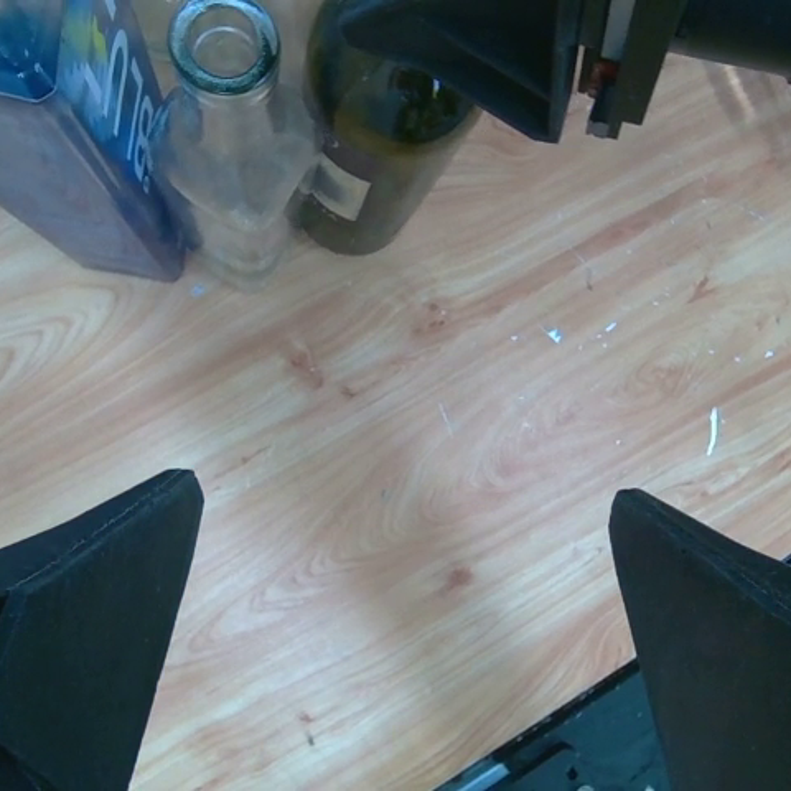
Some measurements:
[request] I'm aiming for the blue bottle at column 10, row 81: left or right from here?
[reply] Should be left.
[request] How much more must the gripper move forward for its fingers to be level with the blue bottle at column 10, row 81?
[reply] Something like 80 mm.
